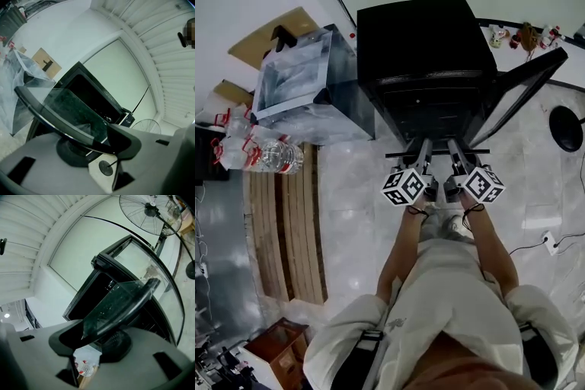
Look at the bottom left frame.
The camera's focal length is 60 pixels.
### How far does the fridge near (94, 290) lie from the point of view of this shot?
Roughly 27.2 cm from the viewpoint.

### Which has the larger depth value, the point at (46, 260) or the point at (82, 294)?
I think the point at (46, 260).

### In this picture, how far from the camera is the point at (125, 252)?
Roughly 22.4 cm from the viewpoint.

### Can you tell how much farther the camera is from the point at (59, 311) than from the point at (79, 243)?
I'd say 16.9 cm.

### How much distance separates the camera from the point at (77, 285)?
About 114.5 cm.

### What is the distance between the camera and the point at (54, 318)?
122.8 cm.

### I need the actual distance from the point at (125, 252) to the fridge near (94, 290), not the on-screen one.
My estimate is 23.2 cm.

